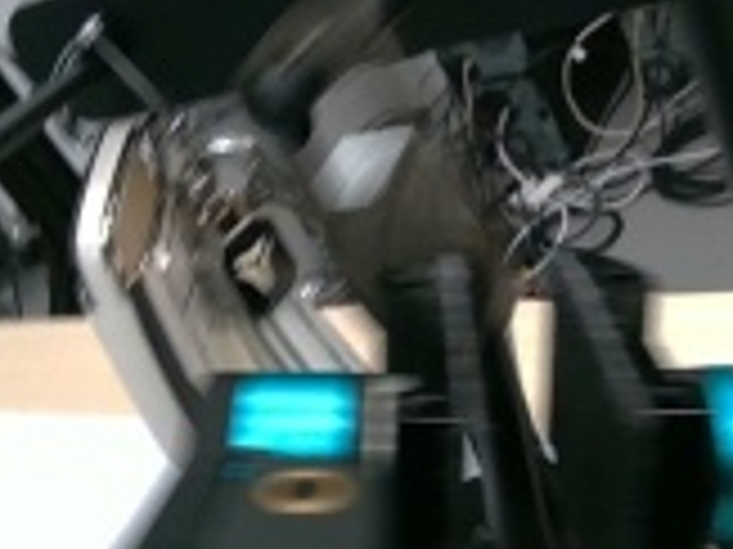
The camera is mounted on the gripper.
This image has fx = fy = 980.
is the shiny metal utensil at pixel (x=173, y=245) further away than 40 centimeters from cam
Answer in JSON.
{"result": false}
Less than 31 centimeters between the lens and the point at (x=245, y=29)? Answer in JSON.
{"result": true}
Estimate how far from the lens the point at (x=290, y=227) is. Use cm. Answer in JSON.
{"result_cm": 18.6}
What's the 3D distance the shiny metal utensil at pixel (x=173, y=245) to the point at (x=532, y=173) (cm)? Answer in JSON.
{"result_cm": 148.0}
the depth at the point at (x=730, y=276) (cm)? Answer in JSON.
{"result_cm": 123.4}
